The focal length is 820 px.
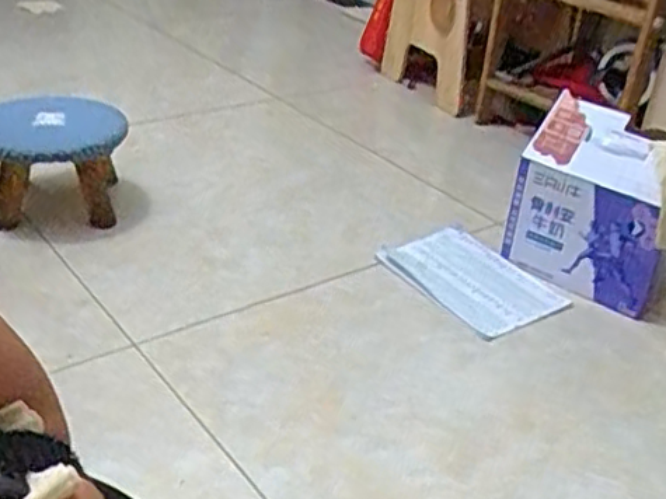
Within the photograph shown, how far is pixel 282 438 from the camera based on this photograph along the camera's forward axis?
42.19 inches

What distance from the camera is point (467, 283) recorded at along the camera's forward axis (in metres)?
1.442

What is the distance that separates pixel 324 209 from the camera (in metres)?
1.655

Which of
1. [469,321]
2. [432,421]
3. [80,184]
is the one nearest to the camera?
[432,421]

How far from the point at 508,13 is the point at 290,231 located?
3.104 ft

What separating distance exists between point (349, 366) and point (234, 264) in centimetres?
35.5

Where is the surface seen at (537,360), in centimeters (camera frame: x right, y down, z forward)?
(32.4, 17.6, 129.3)

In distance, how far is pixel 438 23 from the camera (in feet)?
6.909

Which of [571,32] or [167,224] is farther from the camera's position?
[571,32]

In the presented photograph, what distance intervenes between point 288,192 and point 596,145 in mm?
631

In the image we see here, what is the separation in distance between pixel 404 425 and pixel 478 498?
14.2 cm

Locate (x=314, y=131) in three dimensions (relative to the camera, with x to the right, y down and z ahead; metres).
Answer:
(-0.046, -0.300, 2.065)

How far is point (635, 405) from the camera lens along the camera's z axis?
1.218 meters

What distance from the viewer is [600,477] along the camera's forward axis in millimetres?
1095

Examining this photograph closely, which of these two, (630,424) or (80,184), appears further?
(80,184)

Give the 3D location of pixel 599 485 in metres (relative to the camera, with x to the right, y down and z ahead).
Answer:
(0.352, 0.313, 1.082)

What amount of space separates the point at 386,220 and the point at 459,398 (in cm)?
52.9

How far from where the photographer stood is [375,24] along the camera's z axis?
7.685ft

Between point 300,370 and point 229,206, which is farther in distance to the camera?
point 229,206

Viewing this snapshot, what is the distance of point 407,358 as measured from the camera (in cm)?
126.1

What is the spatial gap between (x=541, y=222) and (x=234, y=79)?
138.2cm

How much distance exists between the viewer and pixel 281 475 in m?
1.016

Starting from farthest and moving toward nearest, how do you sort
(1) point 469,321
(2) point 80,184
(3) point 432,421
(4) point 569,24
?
1. (4) point 569,24
2. (2) point 80,184
3. (1) point 469,321
4. (3) point 432,421
